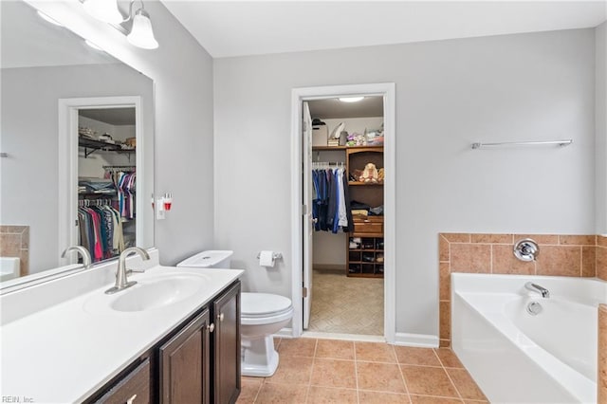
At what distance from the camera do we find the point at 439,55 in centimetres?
205

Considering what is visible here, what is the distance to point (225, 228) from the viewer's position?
2314 millimetres

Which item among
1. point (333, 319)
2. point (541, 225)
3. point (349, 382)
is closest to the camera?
point (349, 382)

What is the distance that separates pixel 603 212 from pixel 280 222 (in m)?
2.31

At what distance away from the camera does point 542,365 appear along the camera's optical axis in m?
1.16

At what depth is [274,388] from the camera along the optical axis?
64.4 inches

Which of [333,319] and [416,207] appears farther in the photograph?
[333,319]

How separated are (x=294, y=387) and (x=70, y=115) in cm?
182

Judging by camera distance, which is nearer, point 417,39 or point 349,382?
point 349,382

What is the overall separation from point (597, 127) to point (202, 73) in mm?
2948

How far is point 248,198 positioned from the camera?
7.50 ft

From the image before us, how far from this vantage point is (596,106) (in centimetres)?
192

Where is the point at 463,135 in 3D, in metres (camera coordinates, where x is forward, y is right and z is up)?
(2.04, 1.21, 0.51)

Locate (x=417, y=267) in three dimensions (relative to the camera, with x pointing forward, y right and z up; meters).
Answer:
(2.10, 0.90, -0.52)

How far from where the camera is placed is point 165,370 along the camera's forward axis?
2.77ft

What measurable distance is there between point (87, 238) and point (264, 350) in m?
1.23

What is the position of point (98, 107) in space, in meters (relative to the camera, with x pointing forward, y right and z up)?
(1.22, -0.94, 0.43)

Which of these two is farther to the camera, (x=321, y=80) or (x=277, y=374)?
(x=321, y=80)

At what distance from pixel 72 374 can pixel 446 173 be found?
2.26 metres

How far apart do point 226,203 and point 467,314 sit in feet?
6.56

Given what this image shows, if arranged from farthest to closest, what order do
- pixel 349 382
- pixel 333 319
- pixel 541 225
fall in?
pixel 333 319 > pixel 541 225 > pixel 349 382

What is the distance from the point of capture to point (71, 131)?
1084 millimetres

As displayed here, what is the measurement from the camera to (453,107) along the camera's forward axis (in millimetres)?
2041
